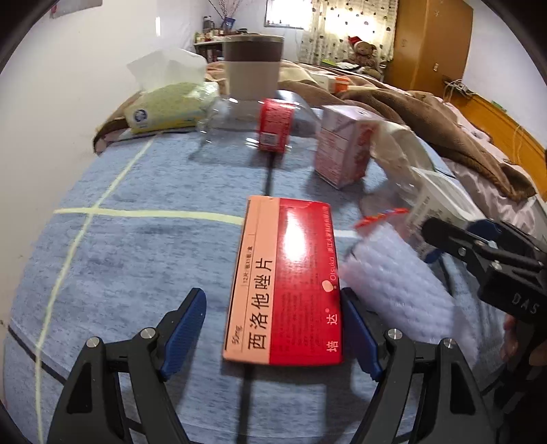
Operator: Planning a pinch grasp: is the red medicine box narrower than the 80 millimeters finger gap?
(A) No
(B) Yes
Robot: B
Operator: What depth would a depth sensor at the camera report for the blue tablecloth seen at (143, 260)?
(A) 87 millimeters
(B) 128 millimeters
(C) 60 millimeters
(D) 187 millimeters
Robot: B
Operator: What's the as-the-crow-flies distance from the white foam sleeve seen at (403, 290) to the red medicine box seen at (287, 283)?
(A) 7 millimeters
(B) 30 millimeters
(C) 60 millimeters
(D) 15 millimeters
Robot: C
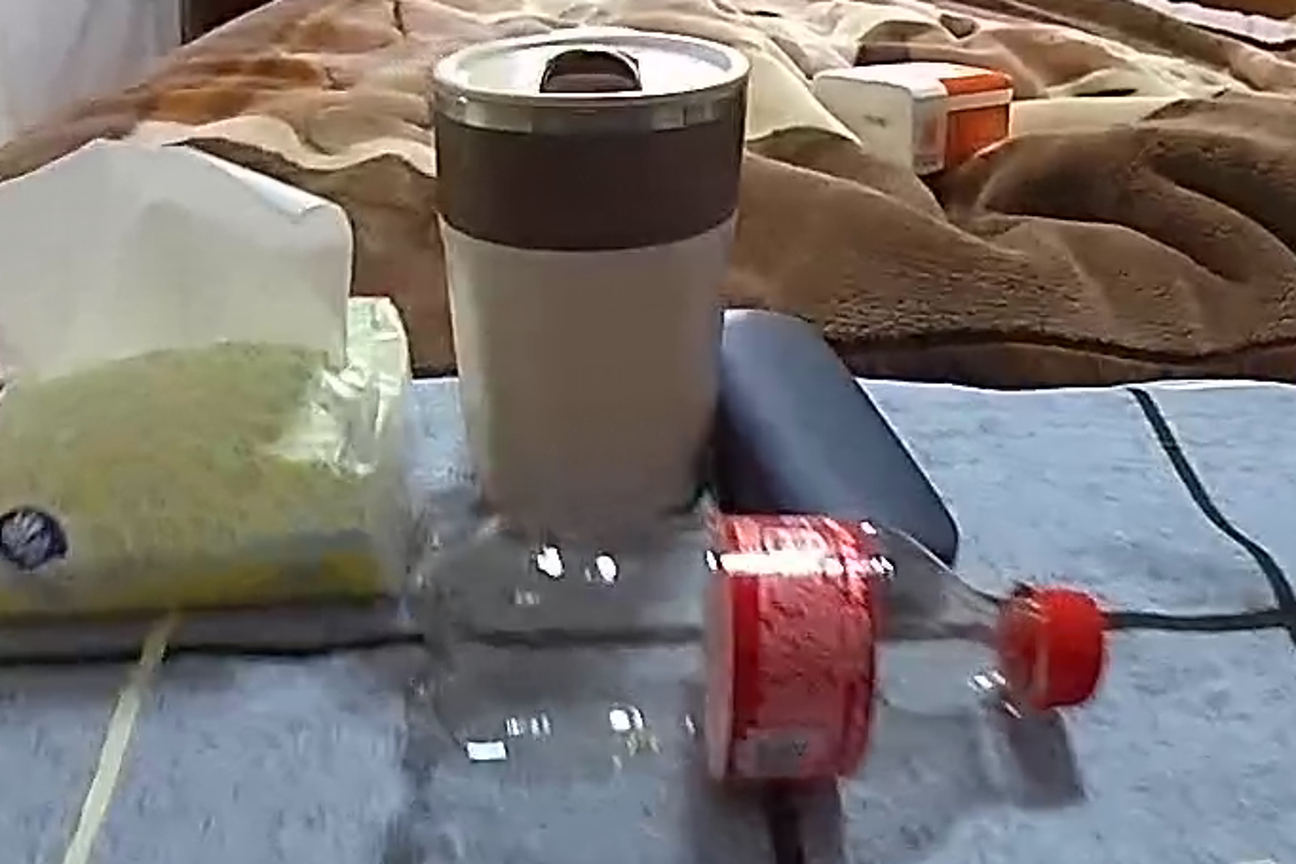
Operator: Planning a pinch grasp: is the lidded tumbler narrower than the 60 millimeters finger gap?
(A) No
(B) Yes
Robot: A
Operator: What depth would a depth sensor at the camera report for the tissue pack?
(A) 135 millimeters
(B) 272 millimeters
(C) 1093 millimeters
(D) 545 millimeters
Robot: B
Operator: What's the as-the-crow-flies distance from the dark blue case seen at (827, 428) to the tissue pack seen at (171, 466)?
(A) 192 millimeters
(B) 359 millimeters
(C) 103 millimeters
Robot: A
